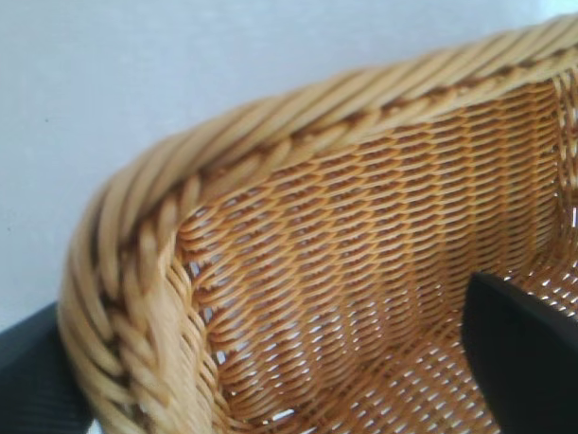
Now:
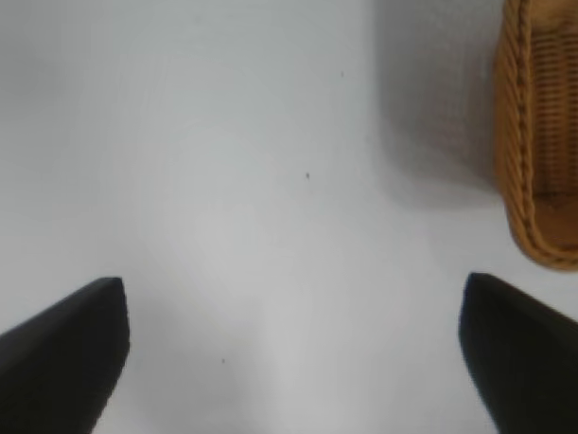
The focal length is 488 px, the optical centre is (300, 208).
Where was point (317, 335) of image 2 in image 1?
out of view
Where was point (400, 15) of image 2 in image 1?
out of view
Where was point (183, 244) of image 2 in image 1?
out of view
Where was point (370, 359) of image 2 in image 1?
out of view
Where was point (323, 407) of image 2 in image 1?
out of view
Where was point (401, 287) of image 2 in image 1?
out of view
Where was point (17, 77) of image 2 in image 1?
out of view
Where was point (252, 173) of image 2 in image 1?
out of view
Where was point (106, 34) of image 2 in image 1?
out of view
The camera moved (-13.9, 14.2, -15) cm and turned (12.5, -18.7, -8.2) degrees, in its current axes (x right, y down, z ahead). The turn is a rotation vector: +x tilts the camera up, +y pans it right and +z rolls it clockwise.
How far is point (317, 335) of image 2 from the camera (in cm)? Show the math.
Match in image 1: out of view, so can't triangulate
Estimated depth ≈ 38.1 cm
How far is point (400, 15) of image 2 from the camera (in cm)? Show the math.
Match in image 1: out of view, so can't triangulate
Estimated depth ≈ 35.2 cm
